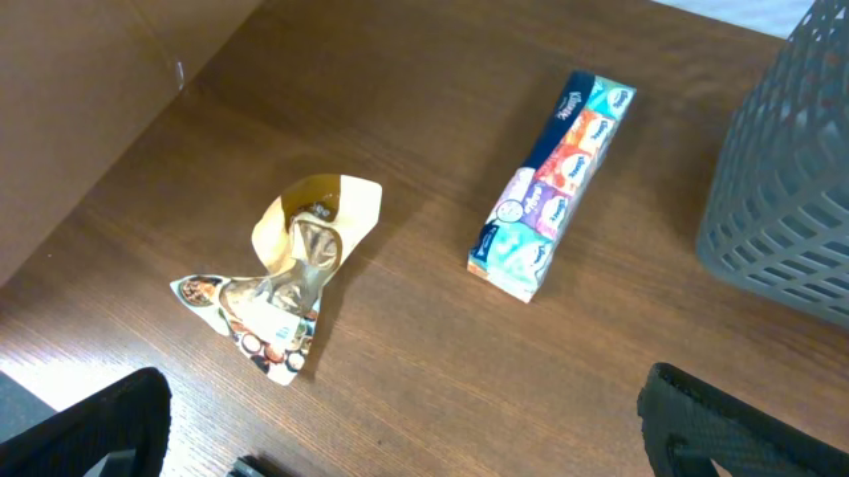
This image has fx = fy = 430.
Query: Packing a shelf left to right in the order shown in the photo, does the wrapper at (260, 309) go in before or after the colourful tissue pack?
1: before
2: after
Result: 1
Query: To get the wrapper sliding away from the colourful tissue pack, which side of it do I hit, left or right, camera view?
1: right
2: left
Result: 1
